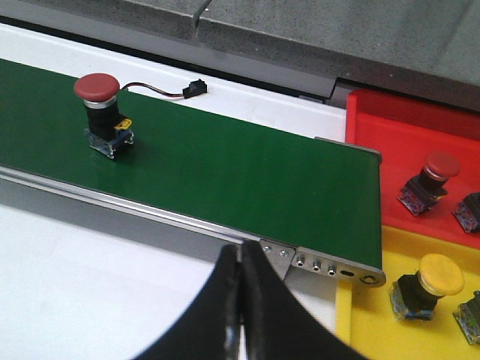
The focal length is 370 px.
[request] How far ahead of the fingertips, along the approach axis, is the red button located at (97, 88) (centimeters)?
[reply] ~22.5 cm.
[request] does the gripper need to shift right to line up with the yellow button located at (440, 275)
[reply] Yes.
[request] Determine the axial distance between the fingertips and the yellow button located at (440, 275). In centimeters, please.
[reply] ~16.9 cm.
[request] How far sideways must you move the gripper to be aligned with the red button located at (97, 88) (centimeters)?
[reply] 12.5 cm left.
